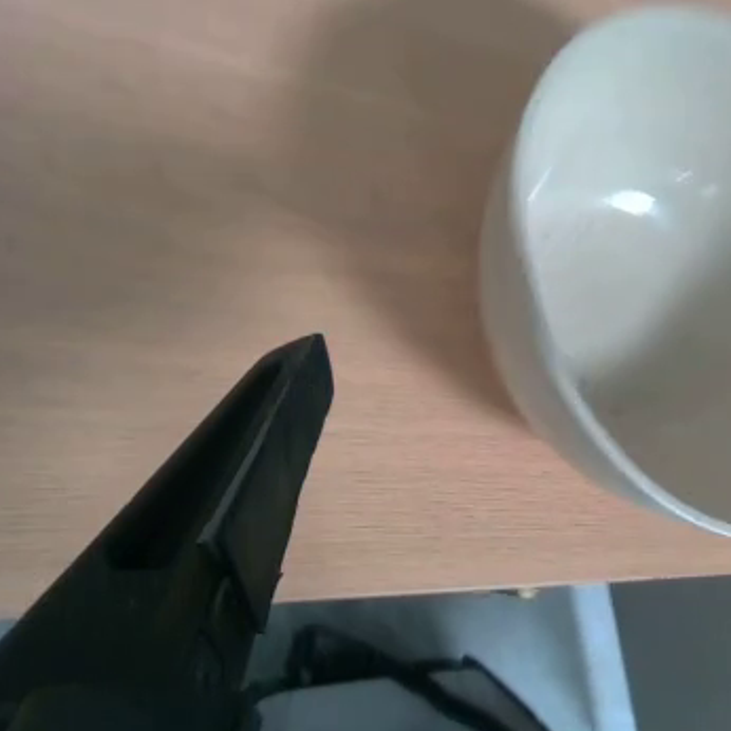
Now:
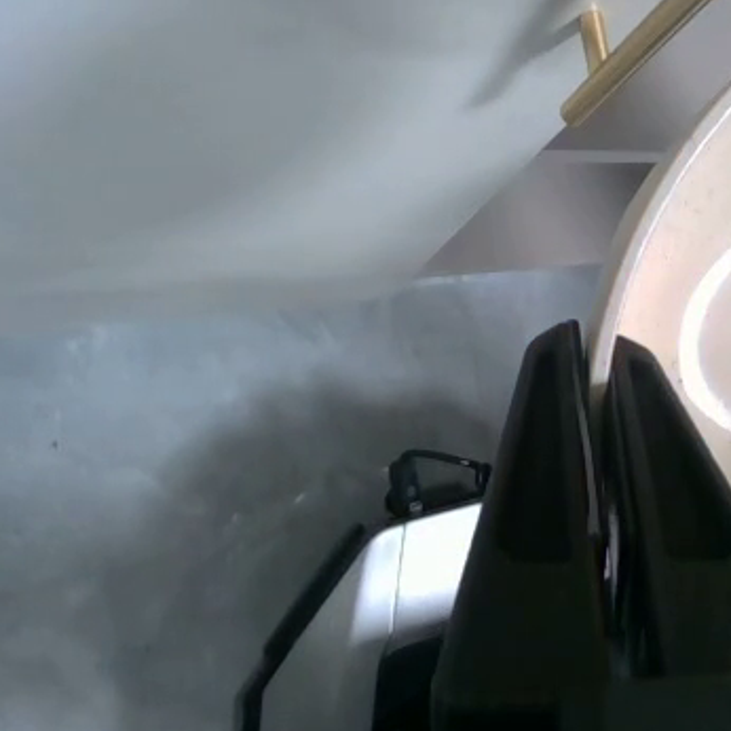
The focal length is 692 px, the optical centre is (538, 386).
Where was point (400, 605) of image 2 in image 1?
out of view
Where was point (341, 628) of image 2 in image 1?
out of view
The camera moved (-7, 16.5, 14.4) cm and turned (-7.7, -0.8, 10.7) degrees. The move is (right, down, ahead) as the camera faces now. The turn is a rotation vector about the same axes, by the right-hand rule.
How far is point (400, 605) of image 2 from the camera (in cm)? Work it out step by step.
Same point in image 1: out of view, so can't triangulate
Depth: about 54.8 cm
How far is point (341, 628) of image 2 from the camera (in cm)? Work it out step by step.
Same point in image 1: out of view, so can't triangulate
Depth: about 53.2 cm
